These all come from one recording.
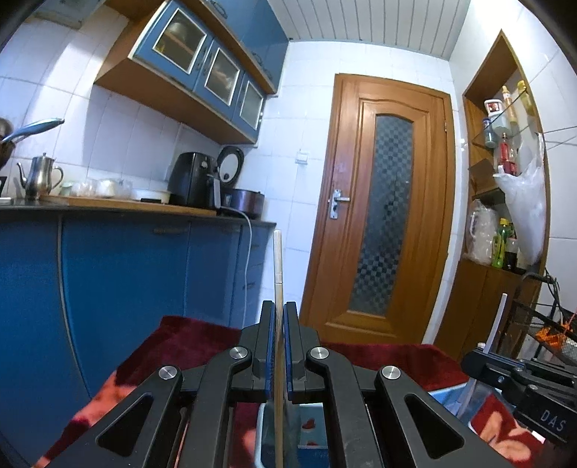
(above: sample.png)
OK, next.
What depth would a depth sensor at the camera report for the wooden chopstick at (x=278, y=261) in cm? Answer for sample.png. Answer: 13.5cm
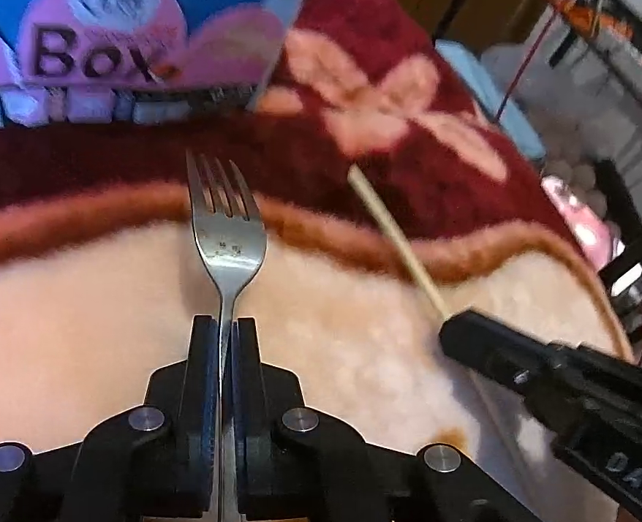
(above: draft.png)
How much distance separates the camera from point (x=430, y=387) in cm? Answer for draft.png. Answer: 17.2cm
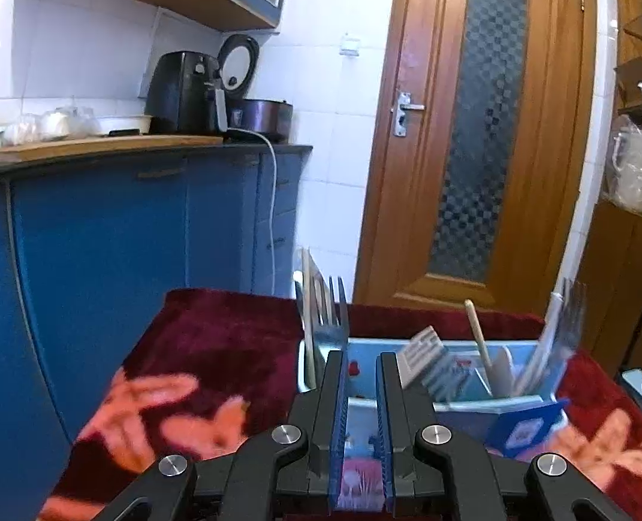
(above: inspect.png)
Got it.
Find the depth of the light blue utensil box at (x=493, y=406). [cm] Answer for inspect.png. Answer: 17.7cm
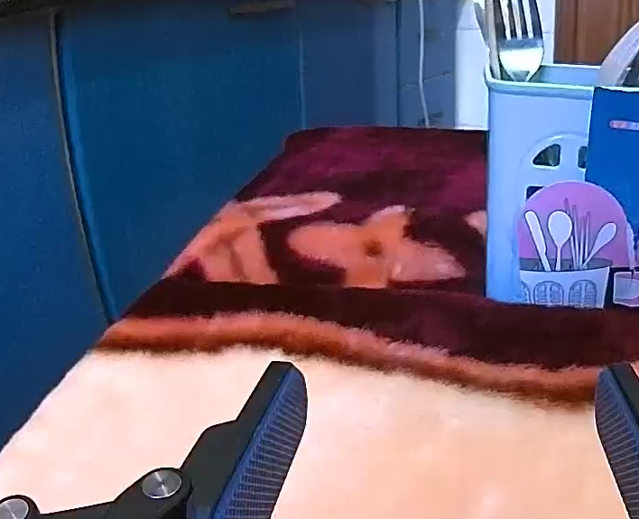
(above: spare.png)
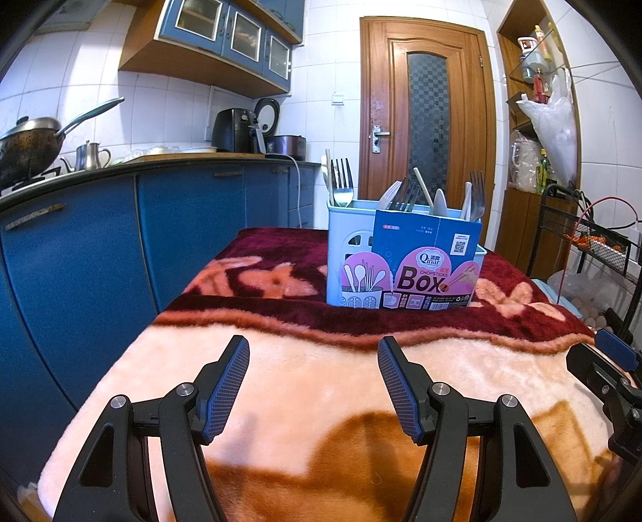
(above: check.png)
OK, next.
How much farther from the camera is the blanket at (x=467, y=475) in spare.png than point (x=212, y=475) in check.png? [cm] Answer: 7.2cm
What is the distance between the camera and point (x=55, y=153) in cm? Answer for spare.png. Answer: 59.0cm
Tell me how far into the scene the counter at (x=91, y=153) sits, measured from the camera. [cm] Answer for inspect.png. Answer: 51.9cm
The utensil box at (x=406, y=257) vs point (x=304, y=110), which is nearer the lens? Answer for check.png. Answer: the utensil box at (x=406, y=257)
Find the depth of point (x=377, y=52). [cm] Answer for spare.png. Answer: 114.2cm
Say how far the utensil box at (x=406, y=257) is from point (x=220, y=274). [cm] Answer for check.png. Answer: 24.2cm
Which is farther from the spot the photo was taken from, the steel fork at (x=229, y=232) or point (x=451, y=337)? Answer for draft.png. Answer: point (x=451, y=337)
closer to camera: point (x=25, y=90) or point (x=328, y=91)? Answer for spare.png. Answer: point (x=25, y=90)
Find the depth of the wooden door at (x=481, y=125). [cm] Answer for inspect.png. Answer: 126.7cm
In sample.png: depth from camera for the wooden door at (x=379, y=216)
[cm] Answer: 129.2cm
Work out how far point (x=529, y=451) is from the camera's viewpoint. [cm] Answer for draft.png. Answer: 17.6cm
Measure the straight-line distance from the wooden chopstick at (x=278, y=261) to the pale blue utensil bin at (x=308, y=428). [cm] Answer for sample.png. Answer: 12.1cm
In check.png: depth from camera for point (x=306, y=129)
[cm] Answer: 143.7cm
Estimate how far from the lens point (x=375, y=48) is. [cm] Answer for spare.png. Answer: 113.0cm
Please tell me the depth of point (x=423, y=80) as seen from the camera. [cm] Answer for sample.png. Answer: 117.4cm
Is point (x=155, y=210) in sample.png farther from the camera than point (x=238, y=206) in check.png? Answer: nope
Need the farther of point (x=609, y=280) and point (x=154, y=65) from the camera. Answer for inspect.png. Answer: point (x=154, y=65)
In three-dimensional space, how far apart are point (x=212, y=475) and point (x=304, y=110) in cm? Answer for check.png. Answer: 176.3cm
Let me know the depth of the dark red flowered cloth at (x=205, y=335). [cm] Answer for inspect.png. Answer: 41.1cm
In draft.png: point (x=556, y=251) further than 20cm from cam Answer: yep
